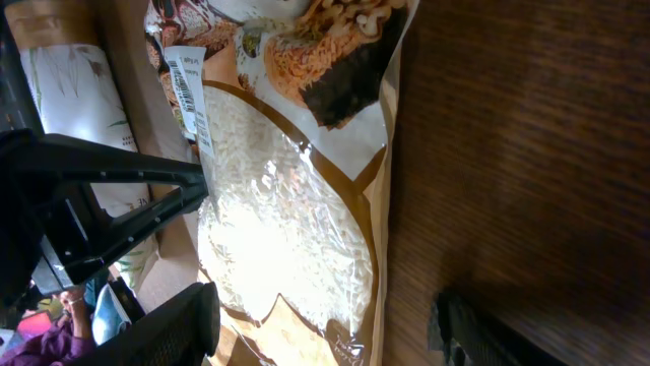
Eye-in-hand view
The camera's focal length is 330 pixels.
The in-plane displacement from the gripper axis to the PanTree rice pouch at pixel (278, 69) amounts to 1 cm left and 6 cm up.
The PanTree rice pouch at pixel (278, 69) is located 7 cm from the end effector's fingertips.
